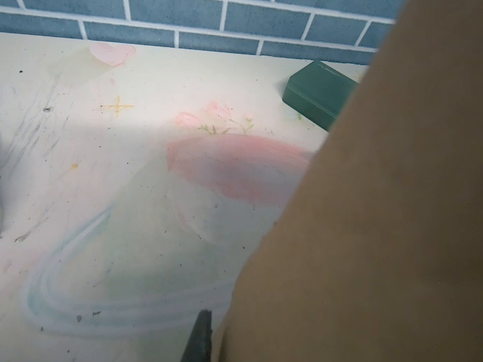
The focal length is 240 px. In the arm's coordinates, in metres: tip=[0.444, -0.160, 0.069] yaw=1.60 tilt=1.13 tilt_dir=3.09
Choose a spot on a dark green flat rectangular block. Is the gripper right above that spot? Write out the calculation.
Dark green flat rectangular block: at (318, 93)
Where the gripper would land: (201, 341)
Offset right in the picture ≈ 0.117 m
Offset up in the picture ≈ 0.212 m
Picture right, in the arm's axes = (cos(yaw), sin(yaw)) = (cos(1.60), sin(1.60)) = (-0.029, 1.000)
Picture up, in the arm's axes = (-sin(yaw), cos(yaw)) = (-1.000, -0.029)
Move = offset right × picture right + offset up × picture up = 0.117 × (-0.029, 1.000) + 0.212 × (-1.000, -0.029) = (-0.215, 0.111) m
Goal = tip + move = (0.444, -0.160) + (-0.215, 0.111) = (0.229, -0.049) m
Length of the move = √((-0.215)² + 0.111²) = 0.242 m
Lined up (within 0.02 m)? 0.242 ≥ 0.02, so no
